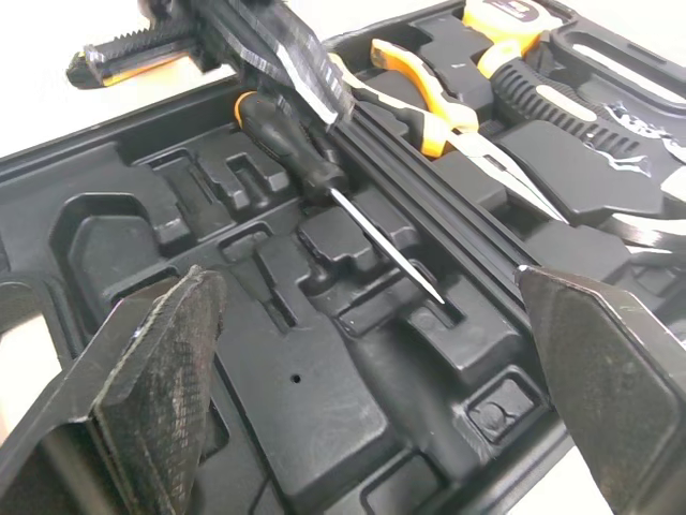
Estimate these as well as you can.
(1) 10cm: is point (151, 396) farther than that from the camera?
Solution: no
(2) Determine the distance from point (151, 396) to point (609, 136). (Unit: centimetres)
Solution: 23.3cm
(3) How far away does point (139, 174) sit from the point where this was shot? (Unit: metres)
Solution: 0.198m
